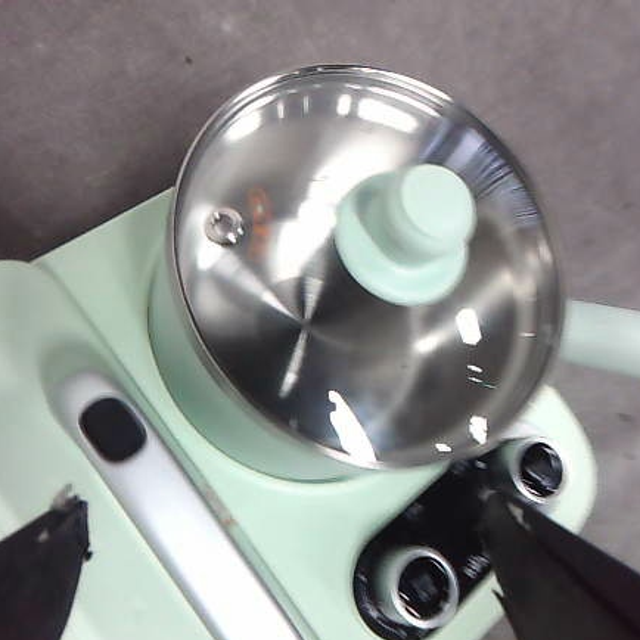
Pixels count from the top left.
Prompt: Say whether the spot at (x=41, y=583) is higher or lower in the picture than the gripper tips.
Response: The spot at (x=41, y=583) is lower in the picture.

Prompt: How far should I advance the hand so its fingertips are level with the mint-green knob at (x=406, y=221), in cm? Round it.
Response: 11 centimetres.

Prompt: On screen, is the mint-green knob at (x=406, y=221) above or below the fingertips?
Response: The mint-green knob at (x=406, y=221) appears above the fingertips in the photo.

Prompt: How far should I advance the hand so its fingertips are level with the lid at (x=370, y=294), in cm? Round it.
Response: 12 centimetres.

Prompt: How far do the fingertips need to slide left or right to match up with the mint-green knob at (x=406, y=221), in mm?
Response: Right 36 millimetres.

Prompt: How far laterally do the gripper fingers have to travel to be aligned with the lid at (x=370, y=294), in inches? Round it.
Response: Right 1 inch.

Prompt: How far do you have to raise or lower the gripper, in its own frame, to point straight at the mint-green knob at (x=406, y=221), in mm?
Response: Go 36 millimetres up.

